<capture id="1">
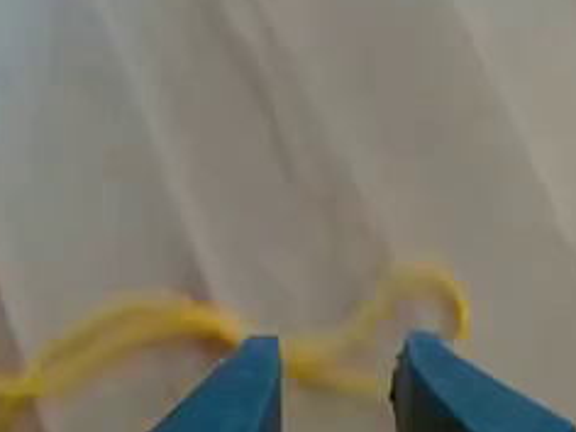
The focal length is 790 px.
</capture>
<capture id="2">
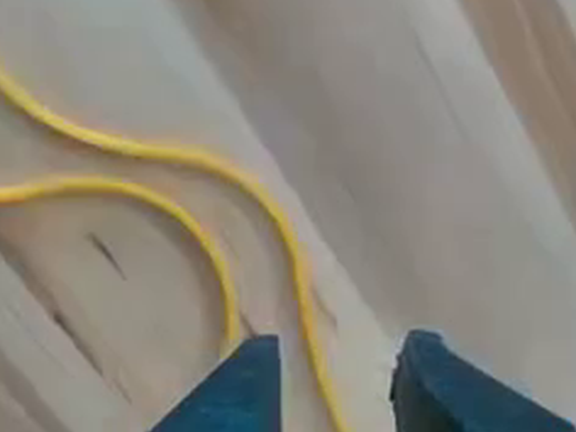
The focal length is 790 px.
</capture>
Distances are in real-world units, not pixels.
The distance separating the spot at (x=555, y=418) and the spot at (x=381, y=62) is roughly 3.1 inches.
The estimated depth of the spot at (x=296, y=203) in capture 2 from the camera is 5.5 inches.
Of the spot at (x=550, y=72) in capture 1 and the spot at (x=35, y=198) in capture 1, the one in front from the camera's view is the spot at (x=35, y=198) in capture 1.
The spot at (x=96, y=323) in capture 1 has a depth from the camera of 6.9 inches.
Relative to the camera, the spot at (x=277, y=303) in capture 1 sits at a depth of 7.2 inches.
